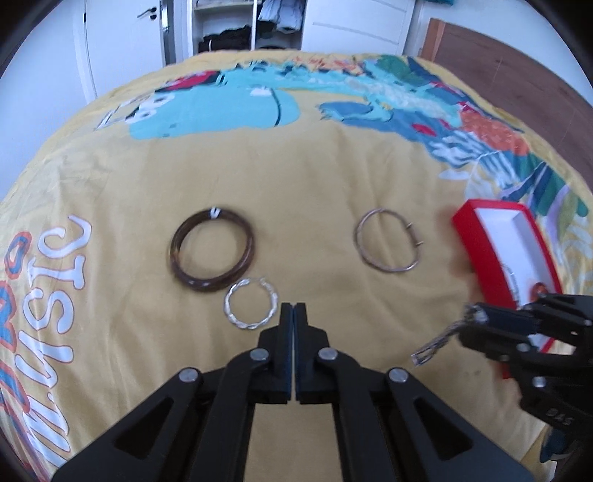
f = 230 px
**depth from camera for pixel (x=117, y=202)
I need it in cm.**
19.7 cm.

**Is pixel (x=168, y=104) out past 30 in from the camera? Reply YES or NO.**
NO.

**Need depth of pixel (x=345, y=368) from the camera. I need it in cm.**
6.9 cm.

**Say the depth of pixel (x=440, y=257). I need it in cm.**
19.9 cm.

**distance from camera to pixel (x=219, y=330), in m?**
0.146 m.

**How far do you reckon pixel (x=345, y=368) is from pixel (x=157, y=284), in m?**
0.154 m.

